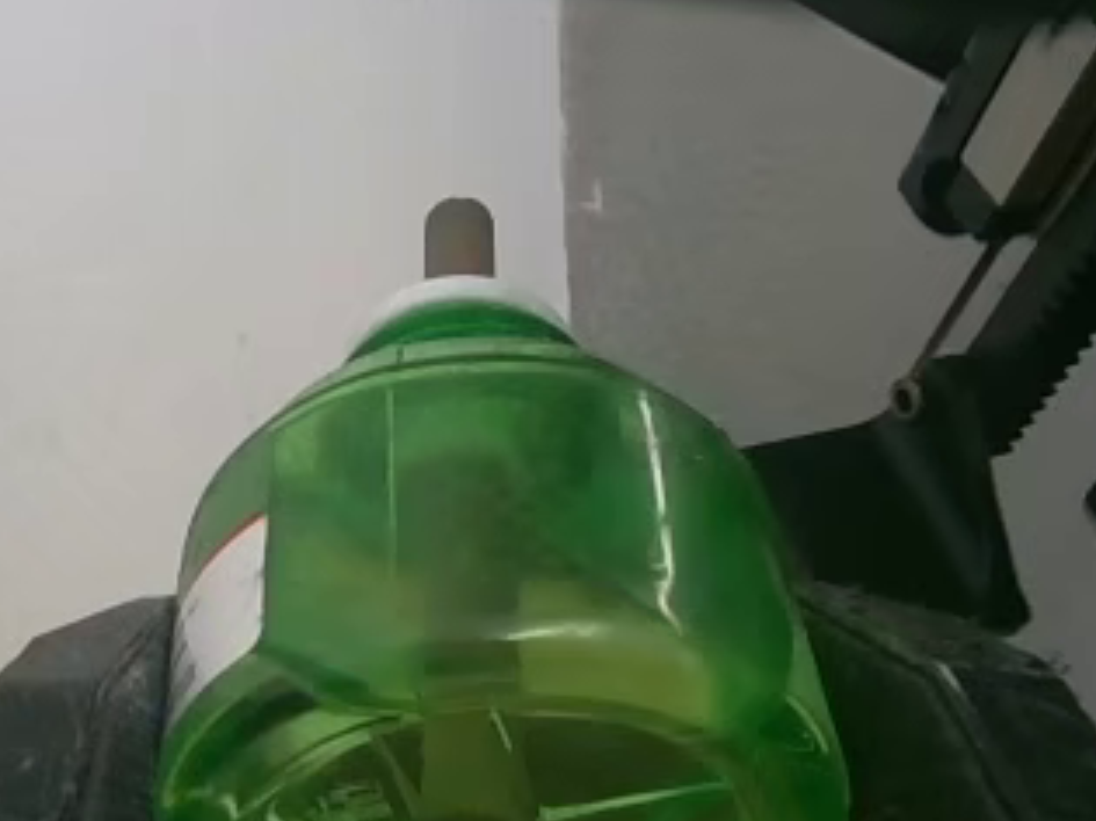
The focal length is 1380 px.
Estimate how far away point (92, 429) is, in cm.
34.3
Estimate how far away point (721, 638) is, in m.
0.07
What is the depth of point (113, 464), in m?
0.35
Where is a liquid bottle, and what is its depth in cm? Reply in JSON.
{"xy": [481, 700], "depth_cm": 7.3}
